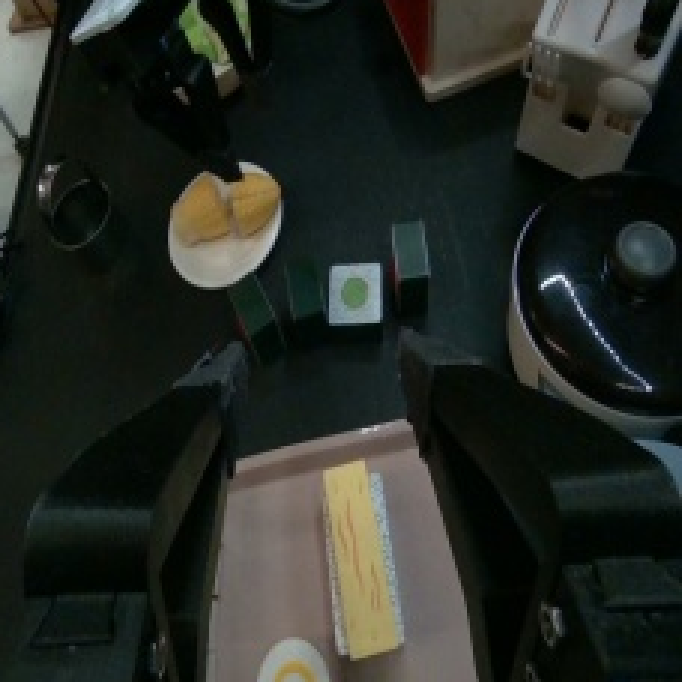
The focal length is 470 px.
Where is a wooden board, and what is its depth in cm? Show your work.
Pixel: (351, 533)
Edges: (330, 563), (389, 557)
Span in pixels = √((389 - 330)² + (563 - 557)²) = 59 px
True span ≈ 3.2 cm
Depth = focal length · true span / span in pixels = 470 · 3.2 / 59 = 25.5 cm
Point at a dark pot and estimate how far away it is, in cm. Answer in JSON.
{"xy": [620, 285], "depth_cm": 23.9}
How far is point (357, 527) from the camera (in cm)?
25.4
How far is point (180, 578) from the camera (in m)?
0.104
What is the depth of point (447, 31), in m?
0.381
